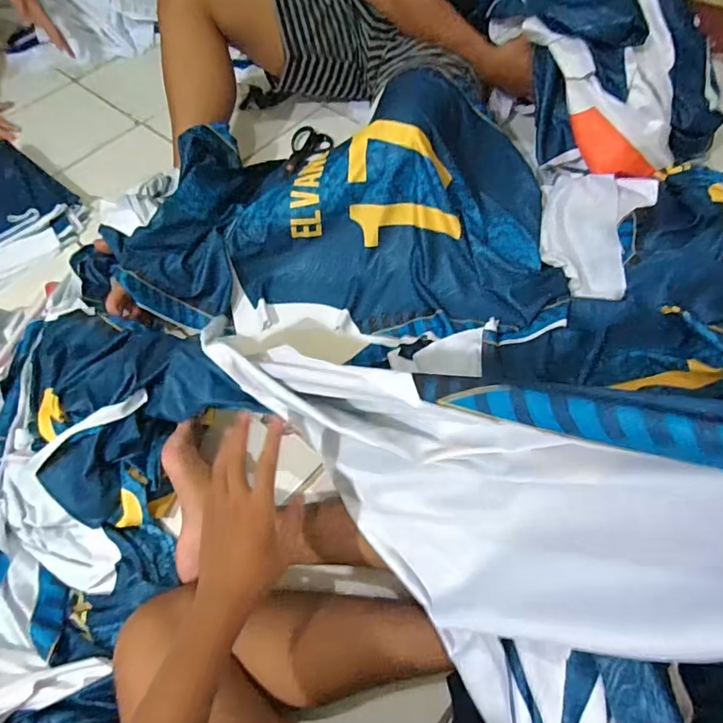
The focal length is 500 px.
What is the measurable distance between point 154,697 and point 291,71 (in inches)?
42.75

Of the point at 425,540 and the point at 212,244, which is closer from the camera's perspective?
the point at 425,540

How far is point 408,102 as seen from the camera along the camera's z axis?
825mm

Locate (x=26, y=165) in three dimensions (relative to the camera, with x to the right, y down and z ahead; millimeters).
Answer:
(-670, -393, 1012)

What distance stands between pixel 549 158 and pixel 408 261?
0.338 metres

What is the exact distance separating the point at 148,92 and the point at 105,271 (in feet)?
2.021

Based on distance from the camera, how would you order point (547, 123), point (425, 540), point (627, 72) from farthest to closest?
point (547, 123) → point (627, 72) → point (425, 540)

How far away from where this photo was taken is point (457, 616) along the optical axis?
0.495 meters

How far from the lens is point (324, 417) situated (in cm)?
52.5

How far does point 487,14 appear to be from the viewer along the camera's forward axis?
899 mm

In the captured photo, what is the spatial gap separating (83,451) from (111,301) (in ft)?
0.846

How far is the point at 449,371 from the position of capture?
73.3cm

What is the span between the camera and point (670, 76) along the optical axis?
818 millimetres

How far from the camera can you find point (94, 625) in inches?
24.07

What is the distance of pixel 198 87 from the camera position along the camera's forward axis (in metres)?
0.940

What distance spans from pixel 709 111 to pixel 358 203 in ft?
2.045

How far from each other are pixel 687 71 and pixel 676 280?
389mm

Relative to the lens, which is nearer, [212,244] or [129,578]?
[129,578]

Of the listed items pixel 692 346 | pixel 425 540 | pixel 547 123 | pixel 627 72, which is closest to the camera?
pixel 425 540

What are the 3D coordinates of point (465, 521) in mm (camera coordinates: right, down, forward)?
(103, 158, 492)

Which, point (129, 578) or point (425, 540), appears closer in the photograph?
point (425, 540)

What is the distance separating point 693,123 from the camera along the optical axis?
0.851 metres

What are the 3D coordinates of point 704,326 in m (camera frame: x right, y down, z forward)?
(0.488, -0.050, 0.700)
